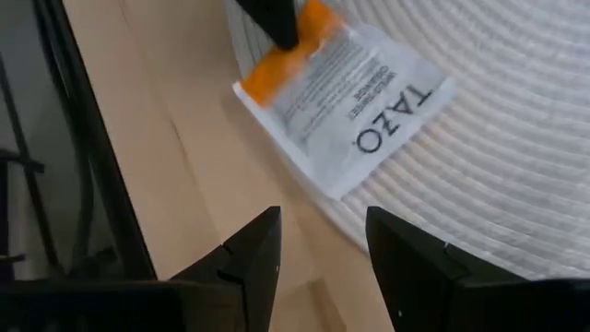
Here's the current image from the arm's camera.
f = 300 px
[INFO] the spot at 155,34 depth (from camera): 0.18 meters
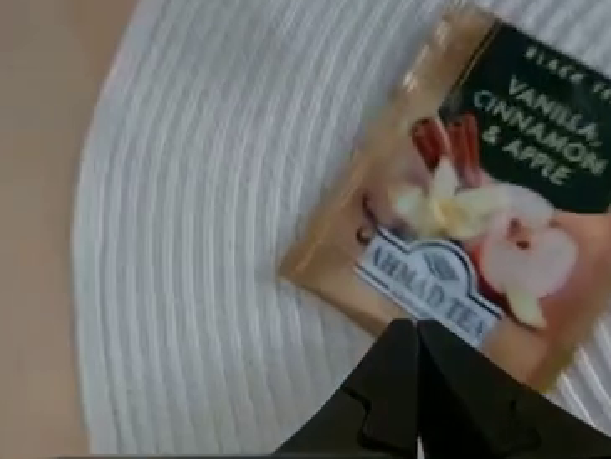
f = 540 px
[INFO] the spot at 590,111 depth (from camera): 0.11 meters
